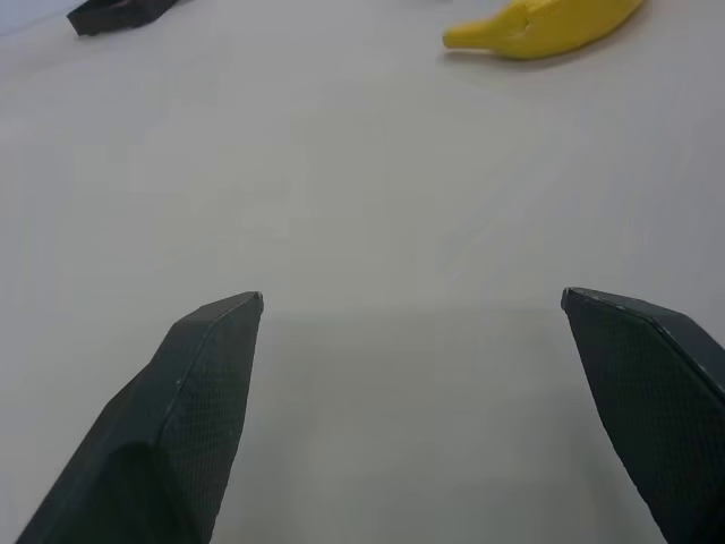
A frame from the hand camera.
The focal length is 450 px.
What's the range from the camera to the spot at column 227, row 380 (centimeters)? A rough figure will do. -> 8 centimeters.
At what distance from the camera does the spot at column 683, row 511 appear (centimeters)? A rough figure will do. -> 6 centimeters.
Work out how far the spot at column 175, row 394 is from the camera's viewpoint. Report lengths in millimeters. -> 60 millimeters.
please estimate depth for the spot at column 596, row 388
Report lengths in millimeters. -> 86 millimeters.
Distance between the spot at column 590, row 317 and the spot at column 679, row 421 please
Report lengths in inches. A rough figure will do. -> 1 inch.
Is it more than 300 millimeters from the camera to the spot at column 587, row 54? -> No.
